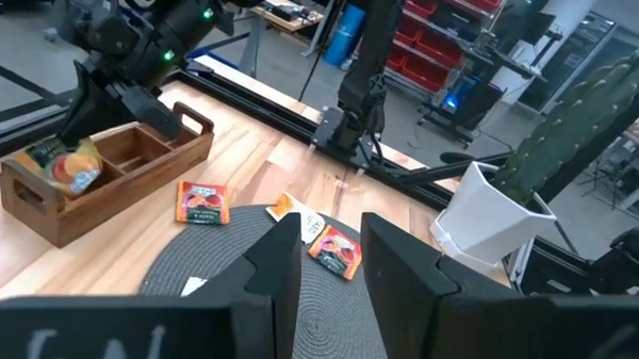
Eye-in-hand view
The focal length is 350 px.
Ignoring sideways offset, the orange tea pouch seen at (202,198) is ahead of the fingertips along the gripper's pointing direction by 0.321 meters.
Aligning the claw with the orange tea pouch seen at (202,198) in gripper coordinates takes 0.142 meters left and 0.136 meters down.
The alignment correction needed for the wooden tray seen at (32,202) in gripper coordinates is 0.263 meters left and 0.083 meters down.
